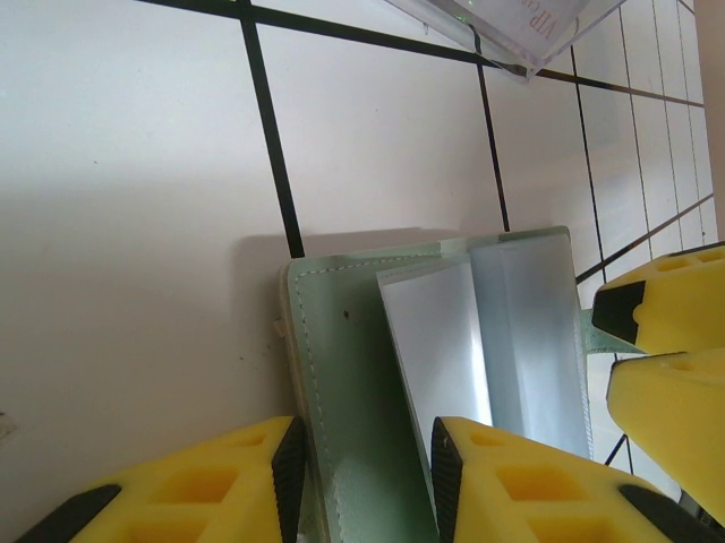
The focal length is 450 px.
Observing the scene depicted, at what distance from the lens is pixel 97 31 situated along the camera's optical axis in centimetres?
7.8

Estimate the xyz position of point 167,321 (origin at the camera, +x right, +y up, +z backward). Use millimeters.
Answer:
(-36, -9, -84)

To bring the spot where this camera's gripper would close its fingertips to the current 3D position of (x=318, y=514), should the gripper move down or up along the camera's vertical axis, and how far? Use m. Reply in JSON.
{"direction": "down", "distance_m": 0.019}

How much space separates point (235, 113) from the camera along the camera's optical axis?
9.6cm

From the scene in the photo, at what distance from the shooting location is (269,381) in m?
0.098

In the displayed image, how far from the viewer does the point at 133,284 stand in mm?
80

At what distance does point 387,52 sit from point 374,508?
0.124m

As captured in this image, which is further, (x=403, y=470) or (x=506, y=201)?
(x=506, y=201)

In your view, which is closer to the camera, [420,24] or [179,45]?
[179,45]

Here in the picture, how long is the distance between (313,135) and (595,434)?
210 mm

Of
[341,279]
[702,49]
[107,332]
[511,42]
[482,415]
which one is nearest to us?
[107,332]

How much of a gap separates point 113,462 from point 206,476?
0.019m

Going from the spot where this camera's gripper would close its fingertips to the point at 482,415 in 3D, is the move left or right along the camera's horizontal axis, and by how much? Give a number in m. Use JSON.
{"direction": "right", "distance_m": 0.035}

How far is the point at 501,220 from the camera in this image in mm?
172

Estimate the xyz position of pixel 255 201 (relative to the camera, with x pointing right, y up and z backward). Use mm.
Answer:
(-23, 16, -98)

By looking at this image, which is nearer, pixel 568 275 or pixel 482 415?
pixel 482 415

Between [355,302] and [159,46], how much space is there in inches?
2.66

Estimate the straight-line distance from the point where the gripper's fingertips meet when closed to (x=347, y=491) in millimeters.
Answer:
18

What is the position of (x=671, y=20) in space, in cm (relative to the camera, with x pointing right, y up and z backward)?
(28.3, 23.1, -40.5)

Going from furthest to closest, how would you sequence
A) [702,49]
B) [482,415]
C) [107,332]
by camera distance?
[702,49]
[482,415]
[107,332]

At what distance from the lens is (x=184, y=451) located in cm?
7.3

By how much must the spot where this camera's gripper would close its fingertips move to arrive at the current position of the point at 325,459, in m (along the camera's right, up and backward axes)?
(-0.009, -0.007, -0.004)

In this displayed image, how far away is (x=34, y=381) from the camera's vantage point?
0.228 feet

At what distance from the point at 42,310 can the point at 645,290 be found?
169mm

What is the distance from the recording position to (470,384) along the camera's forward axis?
133 millimetres

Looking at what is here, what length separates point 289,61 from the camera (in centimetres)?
10.7

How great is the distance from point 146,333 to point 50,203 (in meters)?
0.027
